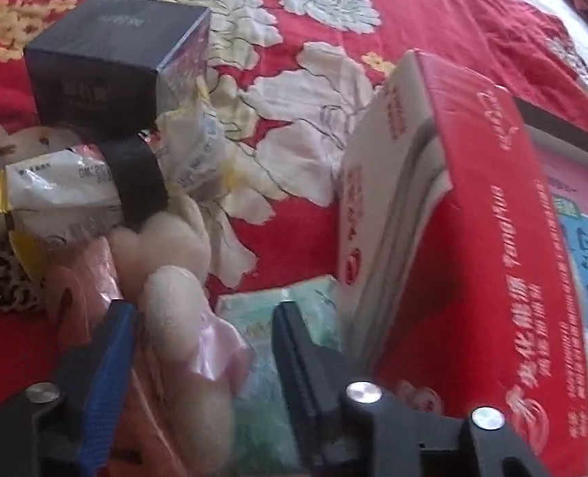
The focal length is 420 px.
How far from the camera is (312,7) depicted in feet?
1.128

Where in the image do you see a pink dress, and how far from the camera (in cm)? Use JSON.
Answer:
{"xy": [221, 351], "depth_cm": 11.9}

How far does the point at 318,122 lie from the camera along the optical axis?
0.250 m

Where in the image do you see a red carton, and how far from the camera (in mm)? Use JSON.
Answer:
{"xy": [456, 248], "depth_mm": 125}

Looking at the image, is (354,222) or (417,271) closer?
(417,271)

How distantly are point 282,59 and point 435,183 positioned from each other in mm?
185

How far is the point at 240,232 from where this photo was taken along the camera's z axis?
20.1cm

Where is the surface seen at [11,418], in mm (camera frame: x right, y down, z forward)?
(-50, 35, 60)

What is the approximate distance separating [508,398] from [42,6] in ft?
1.239

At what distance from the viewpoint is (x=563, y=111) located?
1.217ft

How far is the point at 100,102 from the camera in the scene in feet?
0.576

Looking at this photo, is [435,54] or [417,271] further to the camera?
[435,54]

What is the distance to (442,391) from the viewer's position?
4.22 inches

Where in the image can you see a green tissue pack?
(278, 391)

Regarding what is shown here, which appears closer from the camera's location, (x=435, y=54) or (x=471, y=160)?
(x=471, y=160)

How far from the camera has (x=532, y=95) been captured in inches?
14.45

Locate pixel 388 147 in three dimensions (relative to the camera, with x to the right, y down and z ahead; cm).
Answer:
(4.0, -3.7, 17.3)

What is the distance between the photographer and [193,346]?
117 millimetres

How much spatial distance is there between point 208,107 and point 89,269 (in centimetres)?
8.3

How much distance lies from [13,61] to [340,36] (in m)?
0.255
